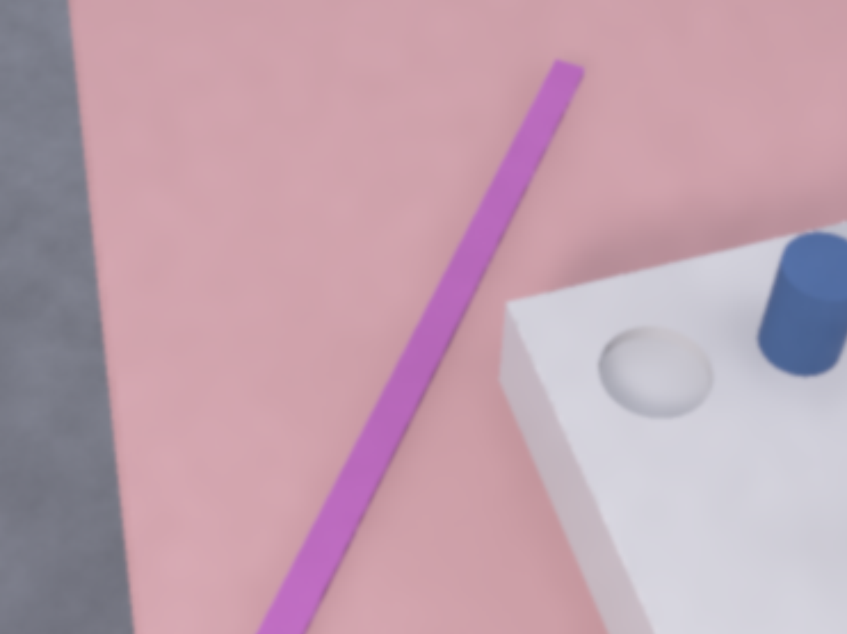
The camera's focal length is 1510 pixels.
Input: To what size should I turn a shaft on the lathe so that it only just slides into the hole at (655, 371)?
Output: 2.7 cm
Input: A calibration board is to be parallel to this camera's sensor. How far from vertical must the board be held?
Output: 51°
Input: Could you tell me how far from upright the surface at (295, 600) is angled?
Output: 90°
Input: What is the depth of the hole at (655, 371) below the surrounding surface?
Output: 0.5 cm
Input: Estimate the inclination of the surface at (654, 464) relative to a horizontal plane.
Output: 0°
